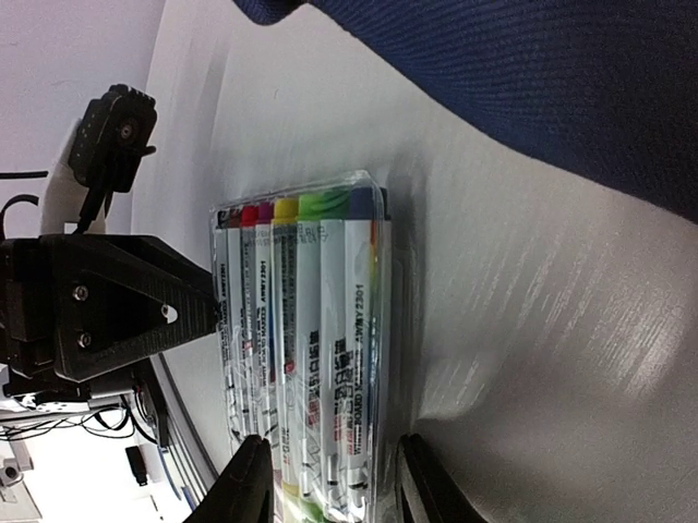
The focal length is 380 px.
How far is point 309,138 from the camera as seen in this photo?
4.86 inches

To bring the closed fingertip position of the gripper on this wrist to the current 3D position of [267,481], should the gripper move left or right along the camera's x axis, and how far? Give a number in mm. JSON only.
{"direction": "left", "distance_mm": 21}

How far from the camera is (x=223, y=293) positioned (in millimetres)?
148

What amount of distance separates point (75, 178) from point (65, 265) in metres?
0.051

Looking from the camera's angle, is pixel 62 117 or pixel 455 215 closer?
pixel 455 215

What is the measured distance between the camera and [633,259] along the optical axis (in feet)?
0.170

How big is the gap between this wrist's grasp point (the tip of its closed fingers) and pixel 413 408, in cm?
2.1

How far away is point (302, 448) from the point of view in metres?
0.103

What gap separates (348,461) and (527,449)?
4.6 centimetres

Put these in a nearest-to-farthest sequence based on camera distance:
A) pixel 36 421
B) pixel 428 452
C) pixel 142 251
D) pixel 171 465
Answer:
pixel 428 452 → pixel 142 251 → pixel 171 465 → pixel 36 421

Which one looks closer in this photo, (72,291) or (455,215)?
(455,215)

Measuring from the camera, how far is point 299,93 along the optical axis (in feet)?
0.418

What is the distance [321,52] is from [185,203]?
0.162 meters

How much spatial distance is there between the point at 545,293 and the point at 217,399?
20.5 cm

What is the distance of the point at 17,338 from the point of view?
0.410 ft

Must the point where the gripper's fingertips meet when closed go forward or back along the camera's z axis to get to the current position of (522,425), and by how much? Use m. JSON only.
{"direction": "back", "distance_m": 0.024}

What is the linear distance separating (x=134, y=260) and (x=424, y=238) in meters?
0.125

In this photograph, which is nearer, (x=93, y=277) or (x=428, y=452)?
(x=428, y=452)

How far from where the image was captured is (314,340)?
97 mm

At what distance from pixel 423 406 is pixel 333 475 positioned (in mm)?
32

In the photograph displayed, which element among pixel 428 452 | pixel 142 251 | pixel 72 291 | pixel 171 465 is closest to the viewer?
pixel 428 452

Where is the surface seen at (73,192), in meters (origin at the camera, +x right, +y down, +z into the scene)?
(-0.139, -0.036, 0.159)

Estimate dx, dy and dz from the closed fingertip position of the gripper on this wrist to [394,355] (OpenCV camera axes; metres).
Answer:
(0.012, -0.027, 0.002)

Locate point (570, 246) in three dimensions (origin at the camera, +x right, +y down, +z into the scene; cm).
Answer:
(4.3, -0.3, 6.1)

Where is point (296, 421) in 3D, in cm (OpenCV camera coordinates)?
(-1.3, 4.8, 10.5)

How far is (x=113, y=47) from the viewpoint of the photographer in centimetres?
34.5

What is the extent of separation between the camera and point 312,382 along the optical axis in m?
0.098
